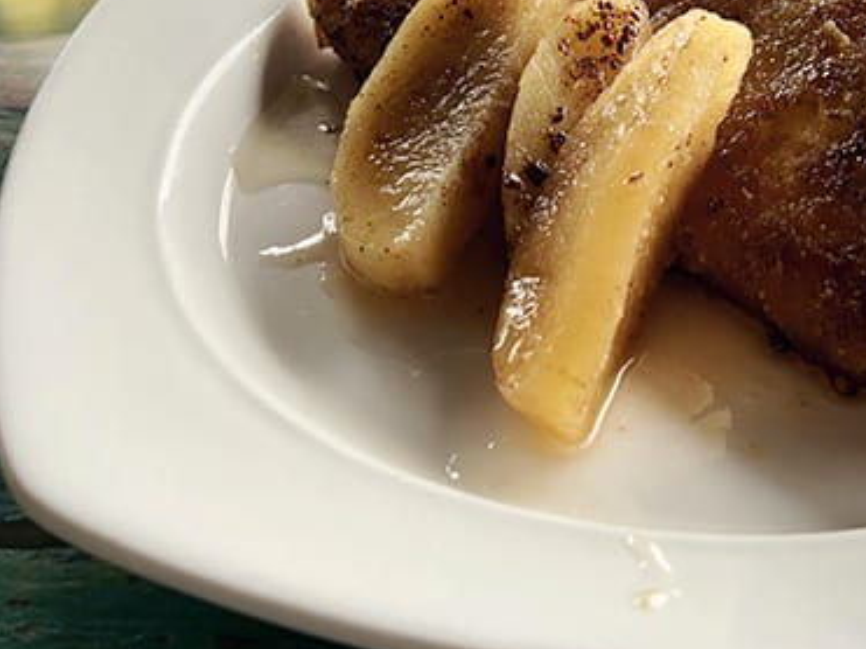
**Question:** Compute the depth of the caramelized banana slice seen at x=612, y=220 in camera coordinates.
(1) 13.7 inches (2) 7.1 inches (3) 3.7 inches
**Answer:** 1

**Question:** Straight-line distance, the french toast slice seen at x=841, y=129 to the caramelized banana slice seen at x=612, y=220?
(1) 1.8 inches (2) 2.8 inches
**Answer:** 1

**Question:** If I'm looking through this camera, how far away is point x=309, y=276?
(1) 8.5 inches (2) 14.6 inches
**Answer:** 2

**Question:** please estimate depth for the french toast slice seen at x=841, y=129
(1) 7.8 inches (2) 49.5 inches (3) 14.4 inches (4) 26.7 inches
**Answer:** 3

